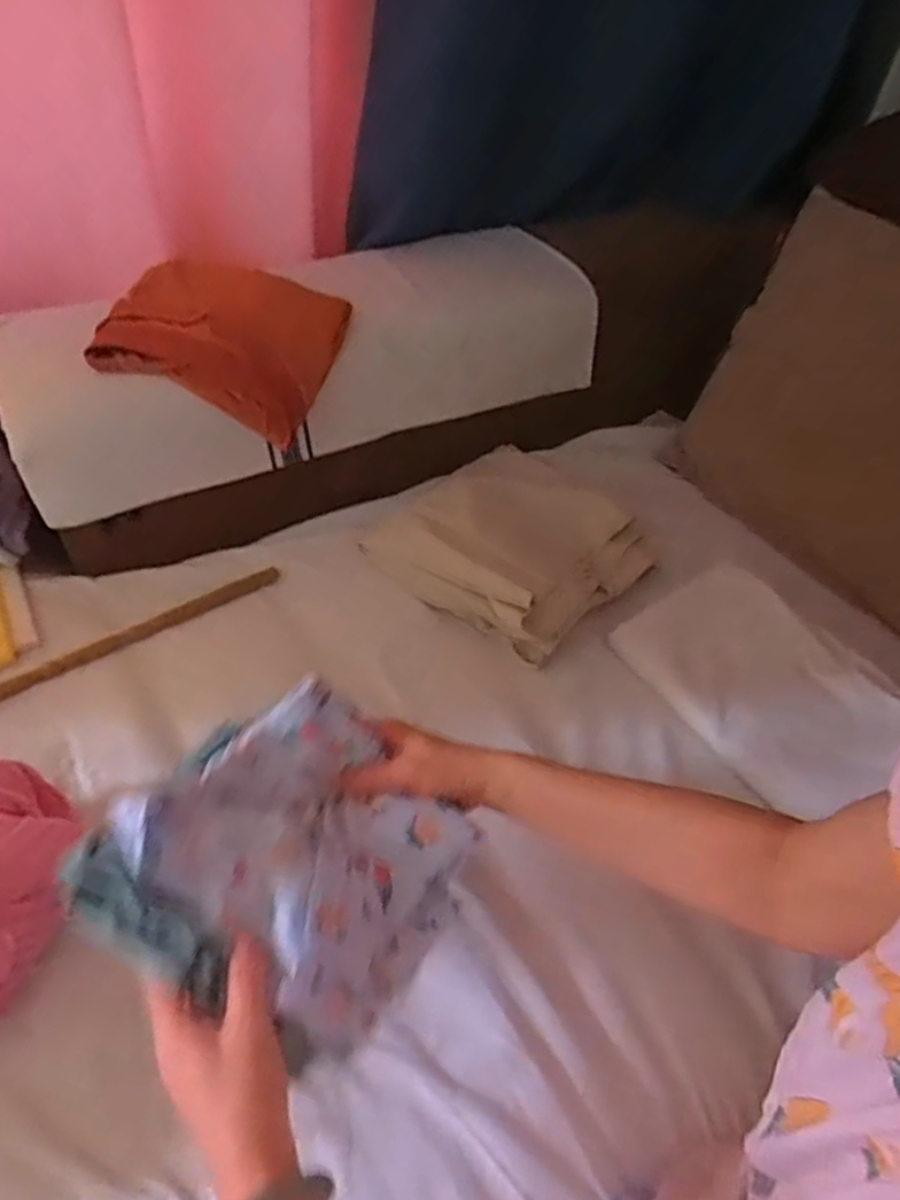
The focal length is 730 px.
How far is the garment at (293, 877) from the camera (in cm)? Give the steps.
Opposite edges: (362, 716), (138, 968)
Physical size ≈ 22.9 cm
Apparent size = √((362 - 138)² + (968 - 716)²) = 337 px
Distance = focal length × physical size / apparent size = 730 × 22.9 / 337 = 49.6 cm
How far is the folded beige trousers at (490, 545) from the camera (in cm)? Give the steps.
Opposite edges: (362, 541), (653, 565)
Physical size ≈ 35.3 cm
Apparent size = √((653 - 362)² + (565 - 541)²) = 292 px
Distance = focal length × physical size / apparent size = 730 × 35.3 / 292 = 88.2 cm
